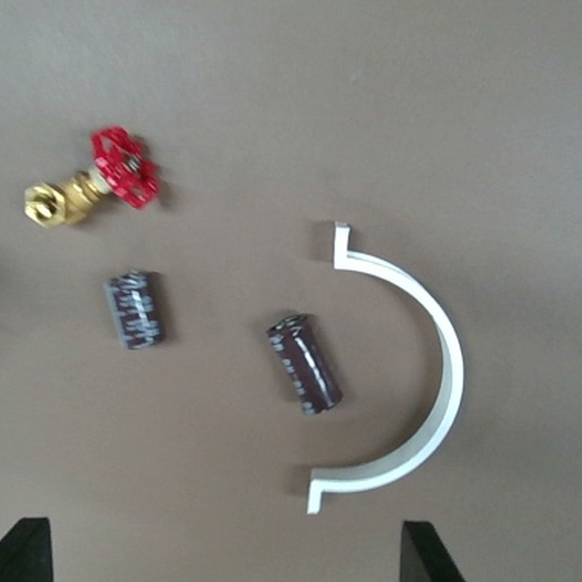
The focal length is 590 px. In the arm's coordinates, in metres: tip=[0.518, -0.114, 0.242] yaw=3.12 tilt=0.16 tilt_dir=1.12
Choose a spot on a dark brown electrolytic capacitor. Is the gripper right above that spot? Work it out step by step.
Dark brown electrolytic capacitor: at (294, 341)
Where the gripper would land: (271, 342)
Gap right in the picture ~ 0.015 m
Gap up in the picture ~ 0.000 m
Picture right, in the arm's axes = (cos(yaw), sin(yaw)) = (cos(3.12), sin(3.12)) = (-1.000, 0.022)
Picture up, in the arm's axes = (-sin(yaw), cos(yaw)) = (-0.022, -1.000)
Move = gap right * picture right + gap up * picture up = 0.015 * (-1.000, 0.022) + 0.000 * (-0.022, -1.000) = (-0.015, 0.000) m
New position = tip + move = (0.518, -0.114) + (-0.015, 0.000) = (0.503, -0.114) m
Distance to move = sqrt((-0.015)**2 + 0.000**2) = 0.015 m
Lined up (within 0.02 m)? 0.015 < 0.02, so yes
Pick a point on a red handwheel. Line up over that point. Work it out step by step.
Red handwheel: at (124, 165)
Where the gripper would land: (271, 342)
Gap right in the picture ~ -0.083 m
Gap up in the picture ~ 0.111 m
Picture right, in the arm's axes = (cos(yaw), sin(yaw)) = (cos(3.12), sin(3.12)) = (-1.000, 0.022)
Picture up, in the arm's axes = (-sin(yaw), cos(yaw)) = (-0.022, -1.000)
Move = gap right * picture right + gap up * picture up = -0.083 * (-1.000, 0.022) + 0.111 * (-0.022, -1.000) = (0.081, -0.113) m
New position = tip + move = (0.518, -0.114) + (0.081, -0.113) = (0.599, -0.227) m
Distance to move = sqrt(0.081**2 + (-0.113)**2) = 0.139 m
Already lined up (within 0.02 m)? 0.139 >= 0.02, so no
